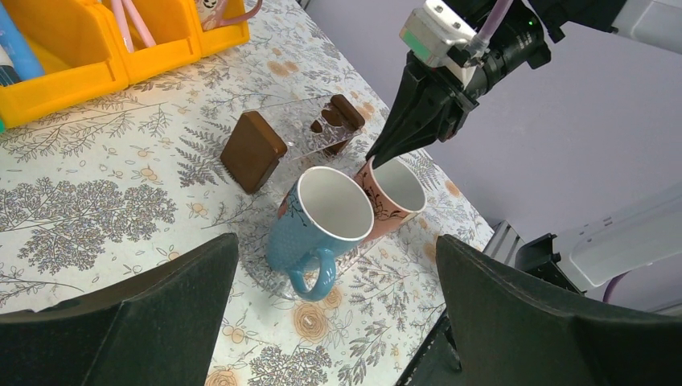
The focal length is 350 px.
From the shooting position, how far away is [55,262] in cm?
26.1

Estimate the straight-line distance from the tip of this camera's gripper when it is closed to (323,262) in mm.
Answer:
145

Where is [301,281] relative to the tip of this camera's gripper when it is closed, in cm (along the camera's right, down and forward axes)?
(-3.6, 5.8, 16.8)

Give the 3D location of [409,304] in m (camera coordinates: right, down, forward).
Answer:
(0.088, 0.141, 0.452)

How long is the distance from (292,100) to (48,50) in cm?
31.2

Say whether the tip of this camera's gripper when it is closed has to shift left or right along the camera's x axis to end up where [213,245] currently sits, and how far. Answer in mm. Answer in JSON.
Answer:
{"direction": "left", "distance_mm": 45}

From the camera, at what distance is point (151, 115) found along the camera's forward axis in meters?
0.392

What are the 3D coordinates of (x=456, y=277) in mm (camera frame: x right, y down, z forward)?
(41, 29, 124)

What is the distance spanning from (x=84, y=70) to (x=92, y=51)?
3.7cm

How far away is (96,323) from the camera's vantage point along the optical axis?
0.064 m

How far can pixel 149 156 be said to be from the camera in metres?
0.361

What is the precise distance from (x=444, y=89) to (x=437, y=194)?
0.385 metres

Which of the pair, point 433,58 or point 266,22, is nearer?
point 433,58

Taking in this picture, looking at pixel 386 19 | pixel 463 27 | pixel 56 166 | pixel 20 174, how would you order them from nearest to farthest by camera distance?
pixel 463 27 < pixel 20 174 < pixel 56 166 < pixel 386 19

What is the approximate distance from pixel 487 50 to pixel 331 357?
33.6cm

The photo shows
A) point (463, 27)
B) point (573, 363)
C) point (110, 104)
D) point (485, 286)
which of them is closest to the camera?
point (573, 363)

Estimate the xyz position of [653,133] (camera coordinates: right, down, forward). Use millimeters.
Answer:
(543, -112, 597)

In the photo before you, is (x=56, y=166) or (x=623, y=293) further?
(x=623, y=293)

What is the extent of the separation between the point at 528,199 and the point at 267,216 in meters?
0.595

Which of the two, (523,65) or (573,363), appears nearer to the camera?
(573,363)

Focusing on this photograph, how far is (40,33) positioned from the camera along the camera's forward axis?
0.348m

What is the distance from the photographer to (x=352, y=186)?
34.9cm

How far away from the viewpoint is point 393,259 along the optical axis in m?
0.487

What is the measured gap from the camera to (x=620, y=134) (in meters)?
0.623

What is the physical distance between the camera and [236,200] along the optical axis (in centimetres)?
39.1

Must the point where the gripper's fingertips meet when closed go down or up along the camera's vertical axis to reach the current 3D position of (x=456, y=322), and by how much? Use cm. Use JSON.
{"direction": "down", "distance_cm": 2.7}

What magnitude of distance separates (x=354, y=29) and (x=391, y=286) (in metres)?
0.655
